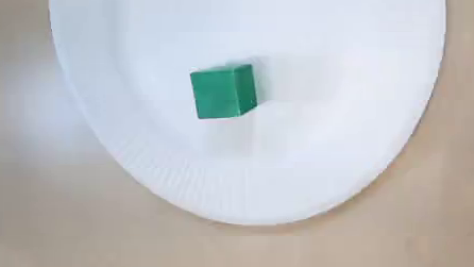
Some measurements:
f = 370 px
Q1. 0.5 inches of clearance, enough for the cube? Format: JSON
A1. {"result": false}

Q2. In the actual world, the cube @ (223,93) is how far from the dish @ (340,6) in inches? Format: JSON
A2. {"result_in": 2.5}

Q3. Give me the range from the camera to the dish. In inches, please. Format: JSON
A3. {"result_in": 6.4}

